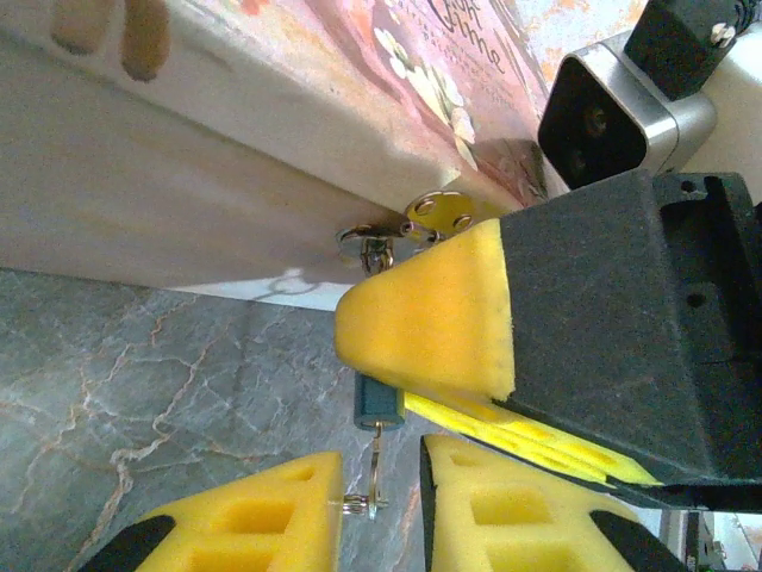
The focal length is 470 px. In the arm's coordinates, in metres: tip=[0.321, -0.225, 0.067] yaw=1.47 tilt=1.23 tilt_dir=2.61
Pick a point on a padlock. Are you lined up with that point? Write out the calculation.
Padlock: pixel (373, 402)
Spot straight below the gripper: (381, 460)
Error right in the image ≈ -0.001 m
Error up in the image ≈ 0.012 m
Image right, in the arm's axes = (cos(yaw), sin(yaw)) = (cos(1.47), sin(1.47)) = (0.101, 0.995)
Image up, in the arm's axes = (-sin(yaw), cos(yaw)) = (-0.995, 0.101)
Move = error right · image right + error up · image up = -0.001 · (0.101, 0.995) + 0.012 · (-0.995, 0.101) = (-0.012, 0.000) m
New position = tip + move = (0.321, -0.225) + (-0.012, 0.000) = (0.309, -0.225) m
Distance to move = √((-0.012)² + 0.000²) = 0.012 m
Lined up (within 0.02 m)? 0.012 < 0.02, so yes
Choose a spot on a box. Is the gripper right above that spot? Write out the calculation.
Box: pixel (239, 155)
Spot straight below the gripper: (381, 460)
Error right in the image ≈ -0.047 m
Error up in the image ≈ 0.043 m
Image right, in the arm's axes = (cos(yaw), sin(yaw)) = (cos(1.47), sin(1.47)) = (0.101, 0.995)
Image up, in the arm's axes = (-sin(yaw), cos(yaw)) = (-0.995, 0.101)
Move = error right · image right + error up · image up = -0.047 · (0.101, 0.995) + 0.043 · (-0.995, 0.101) = (-0.048, -0.042) m
New position = tip + move = (0.321, -0.225) + (-0.048, -0.042) = (0.273, -0.267) m
Distance to move = √((-0.048)² + (-0.042)²) = 0.064 m
Lined up (within 0.02 m)? 0.064 ≥ 0.02, so no
